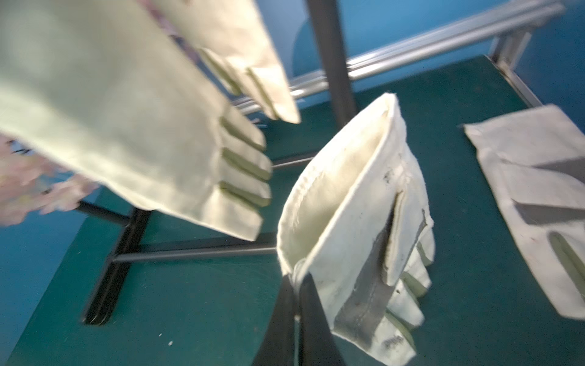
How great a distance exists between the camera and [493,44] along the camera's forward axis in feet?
1.26

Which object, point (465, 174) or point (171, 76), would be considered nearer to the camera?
point (171, 76)

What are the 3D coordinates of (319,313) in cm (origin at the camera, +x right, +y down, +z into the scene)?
(1.0, 4.7, 7.4)

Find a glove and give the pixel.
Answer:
(357, 222)

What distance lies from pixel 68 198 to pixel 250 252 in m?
0.28

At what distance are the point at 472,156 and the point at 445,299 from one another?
0.682ft

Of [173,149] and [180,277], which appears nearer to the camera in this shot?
[173,149]

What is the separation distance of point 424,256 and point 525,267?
0.11 m

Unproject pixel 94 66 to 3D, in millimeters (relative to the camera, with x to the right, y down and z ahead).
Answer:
(-126, -62, 129)

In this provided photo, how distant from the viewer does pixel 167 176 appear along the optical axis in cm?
16.4

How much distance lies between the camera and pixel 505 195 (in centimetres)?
28.3

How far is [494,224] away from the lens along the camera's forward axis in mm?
273

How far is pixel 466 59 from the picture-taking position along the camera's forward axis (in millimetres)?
417

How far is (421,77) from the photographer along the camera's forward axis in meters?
0.44

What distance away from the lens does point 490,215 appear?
0.28 meters

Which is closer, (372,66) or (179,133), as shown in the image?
(179,133)

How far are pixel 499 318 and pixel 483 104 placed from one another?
12.30 inches

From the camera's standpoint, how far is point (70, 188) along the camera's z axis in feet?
0.97
